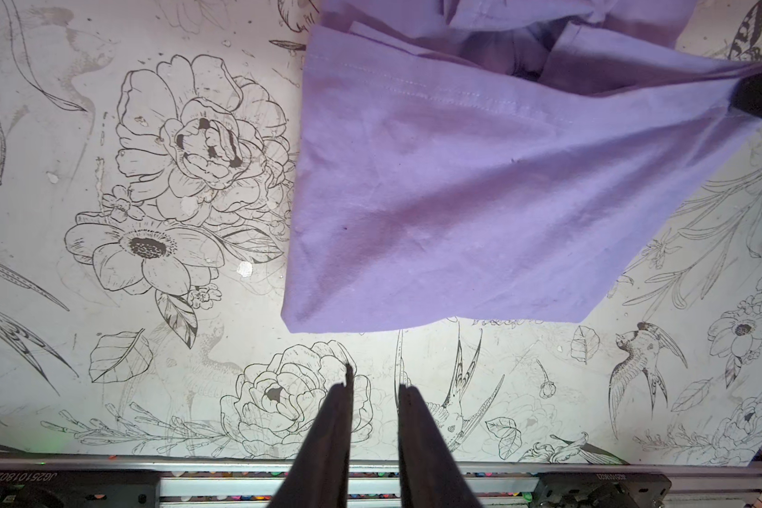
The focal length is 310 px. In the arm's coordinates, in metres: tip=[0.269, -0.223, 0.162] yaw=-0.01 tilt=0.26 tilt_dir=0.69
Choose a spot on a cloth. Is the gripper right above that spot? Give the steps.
Cloth: at (474, 197)
Where the gripper would land: (341, 249)
Offset right in the image ≈ 0.088 m
Offset up in the image ≈ 0.034 m
Image right, in the arm's axes = (cos(yaw), sin(yaw)) = (cos(-0.01), sin(-0.01)) = (1.000, -0.010)
Image up, in the arm's axes = (-sin(yaw), cos(yaw)) = (0.010, 1.000)
Move = offset right · image right + offset up · image up = 0.088 · (1.000, -0.010) + 0.034 · (0.010, 1.000) = (0.088, 0.033) m
Target = tip + move = (0.269, -0.223) + (0.088, 0.033) = (0.357, -0.190) m
Distance to move = √(0.088² + 0.033²) = 0.094 m
Lined up (within 0.02 m)? 0.094 ≥ 0.02, so no
